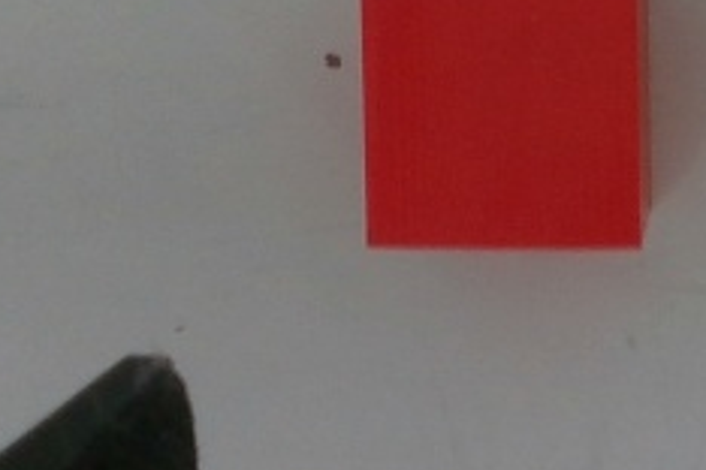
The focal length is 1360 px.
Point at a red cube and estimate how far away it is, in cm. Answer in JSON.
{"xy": [505, 112], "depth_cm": 24.3}
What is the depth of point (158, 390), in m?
0.110
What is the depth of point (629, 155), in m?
0.241
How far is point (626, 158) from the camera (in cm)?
24.1
